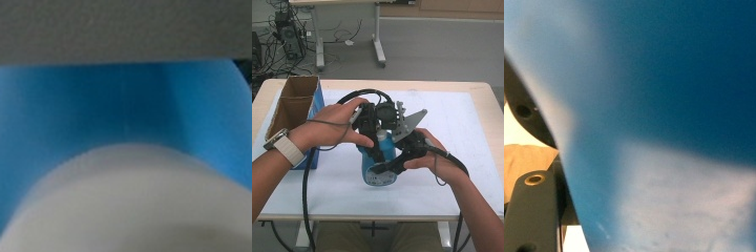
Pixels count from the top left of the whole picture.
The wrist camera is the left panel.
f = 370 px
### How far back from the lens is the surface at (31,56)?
6cm or so.

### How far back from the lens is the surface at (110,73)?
8cm or so.

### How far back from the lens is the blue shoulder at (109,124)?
8cm or so.

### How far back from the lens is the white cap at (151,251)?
6cm or so.

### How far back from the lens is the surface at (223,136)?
9cm or so.

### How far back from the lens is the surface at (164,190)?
6cm or so.

